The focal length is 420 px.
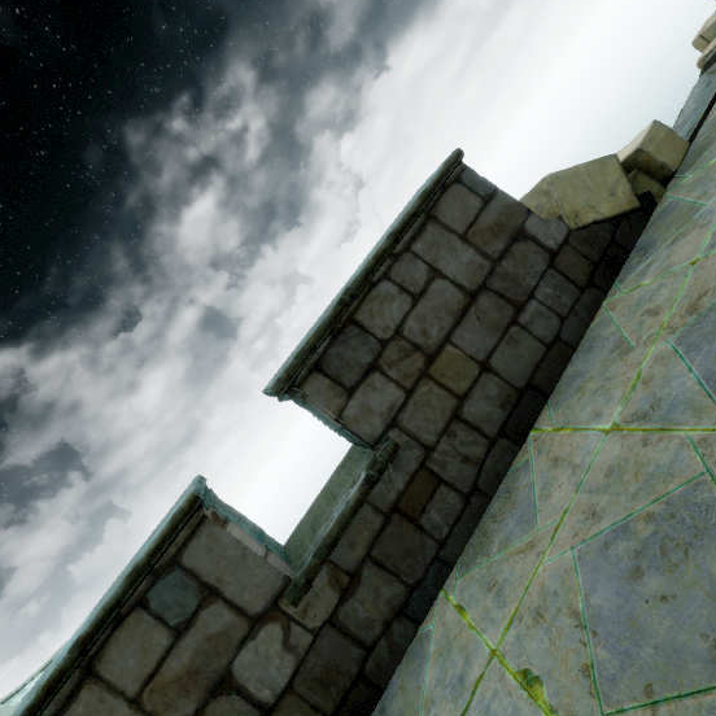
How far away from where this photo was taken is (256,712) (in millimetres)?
2333

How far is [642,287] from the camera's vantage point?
2901 millimetres

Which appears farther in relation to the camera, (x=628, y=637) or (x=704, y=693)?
(x=628, y=637)

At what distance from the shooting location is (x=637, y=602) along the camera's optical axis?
1496 millimetres

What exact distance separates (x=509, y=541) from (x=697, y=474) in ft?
3.41

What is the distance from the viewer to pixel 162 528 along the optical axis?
243 centimetres

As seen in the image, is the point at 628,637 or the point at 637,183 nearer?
the point at 628,637

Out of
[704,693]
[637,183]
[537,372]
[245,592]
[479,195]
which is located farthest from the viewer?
[637,183]

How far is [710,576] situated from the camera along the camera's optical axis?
135cm

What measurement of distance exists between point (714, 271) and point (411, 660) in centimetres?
275

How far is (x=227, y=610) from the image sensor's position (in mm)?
2417

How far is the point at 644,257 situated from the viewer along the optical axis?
317cm

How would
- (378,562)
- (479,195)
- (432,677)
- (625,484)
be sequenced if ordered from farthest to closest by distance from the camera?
(479,195) > (378,562) > (432,677) > (625,484)

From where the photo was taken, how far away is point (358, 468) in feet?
9.42

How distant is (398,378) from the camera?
2885 millimetres

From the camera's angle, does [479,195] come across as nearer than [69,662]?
No

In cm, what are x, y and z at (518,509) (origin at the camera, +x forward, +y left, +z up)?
(249, -94, -89)

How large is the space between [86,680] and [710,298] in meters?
3.92

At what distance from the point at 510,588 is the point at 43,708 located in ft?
8.35

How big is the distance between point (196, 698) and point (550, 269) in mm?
3663

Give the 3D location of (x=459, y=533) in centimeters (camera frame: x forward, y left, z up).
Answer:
(273, -66, -114)

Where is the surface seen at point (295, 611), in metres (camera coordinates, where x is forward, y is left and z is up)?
(2.47, 0.38, -1.52)

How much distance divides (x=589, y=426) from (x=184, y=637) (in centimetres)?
261
